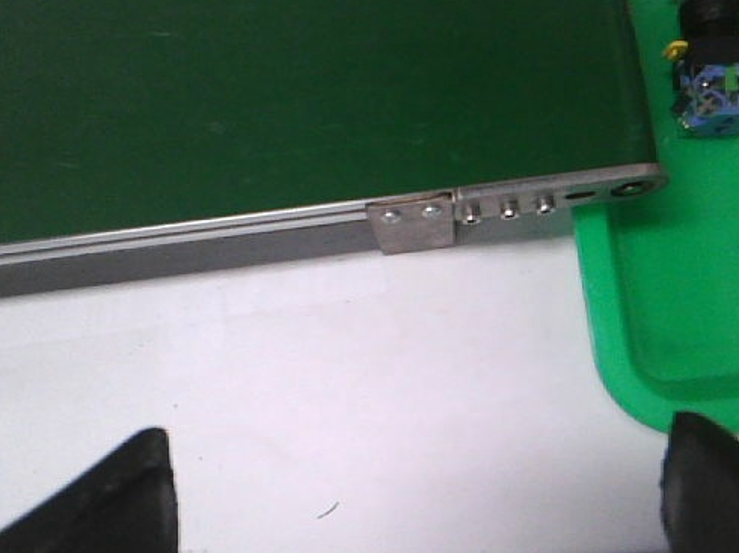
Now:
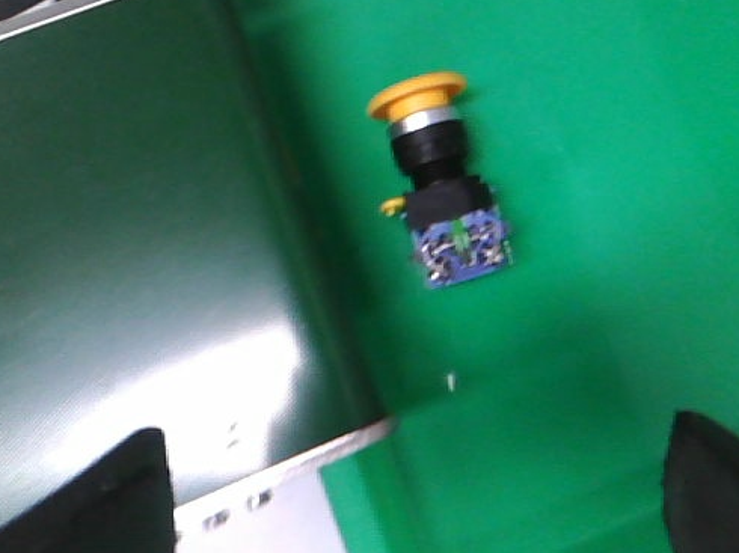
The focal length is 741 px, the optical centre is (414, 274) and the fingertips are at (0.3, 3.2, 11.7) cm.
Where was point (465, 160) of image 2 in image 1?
out of view
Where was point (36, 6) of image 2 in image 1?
out of view
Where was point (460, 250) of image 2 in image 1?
[729, 91]
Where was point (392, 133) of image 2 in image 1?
out of view
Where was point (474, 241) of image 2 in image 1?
out of view
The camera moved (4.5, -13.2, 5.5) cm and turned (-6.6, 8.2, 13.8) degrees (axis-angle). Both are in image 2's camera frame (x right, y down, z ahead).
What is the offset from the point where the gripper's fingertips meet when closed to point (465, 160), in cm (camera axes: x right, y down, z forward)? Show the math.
In image 1: out of view, so can't triangulate
Depth ~ 30.2 cm
Right of the camera = (x - centre x) * depth / focal length = (465 - 414) * 30.2 / 741 = 2.1 cm
Down from the camera = (y - centre y) * depth / focal length = (160 - 274) * 30.2 / 741 = -4.6 cm
From the fingertips = (right, down, depth) - fingertips = (2.1, -4.6, 30.2) - (0.3, 3.2, 11.7) = (1.8, -7.8, 18.5) cm
If I closed now, would that point be between the fingertips? no
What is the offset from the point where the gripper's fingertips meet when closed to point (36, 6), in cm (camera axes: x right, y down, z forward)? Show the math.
In image 1: out of view, so can't triangulate
Depth ~ 23.9 cm
Right of the camera ~ -12.0 cm
Down from the camera ~ -8.6 cm
From the fingertips = (right, down, depth) - fingertips = (-12.0, -8.6, 23.9) - (0.3, 3.2, 11.7) = (-12.3, -11.8, 12.2) cm
If I closed now, would that point be between the fingertips? no
